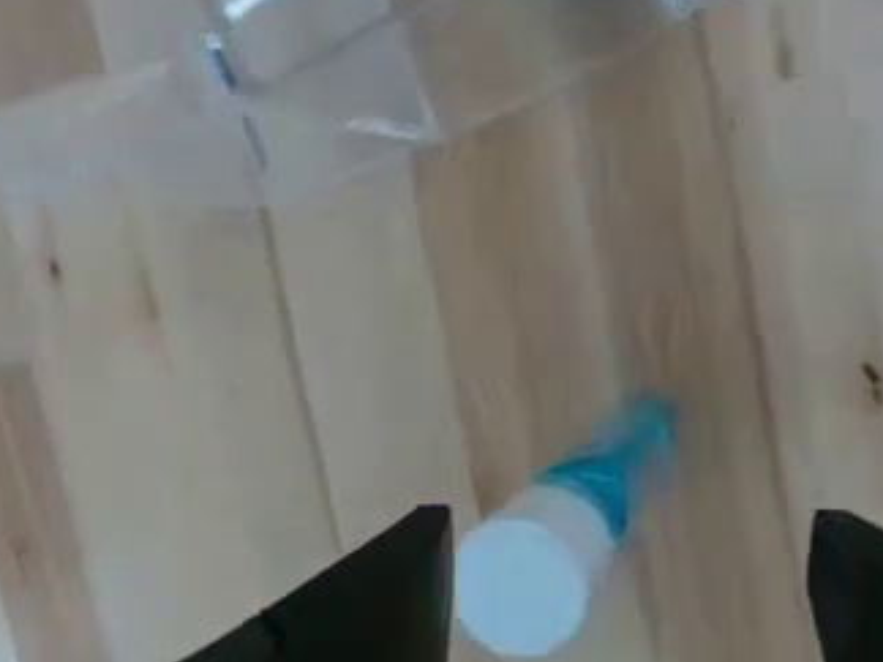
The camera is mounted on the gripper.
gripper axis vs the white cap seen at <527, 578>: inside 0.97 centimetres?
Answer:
No.
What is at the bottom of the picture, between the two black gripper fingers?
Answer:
A blue bottle or tube with a white cap
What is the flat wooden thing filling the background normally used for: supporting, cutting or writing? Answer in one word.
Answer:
Supporting
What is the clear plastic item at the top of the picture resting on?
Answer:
The clear plastic item is resting on a wooden surface.
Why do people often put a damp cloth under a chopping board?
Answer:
It stops the board from sliding around while they cut.
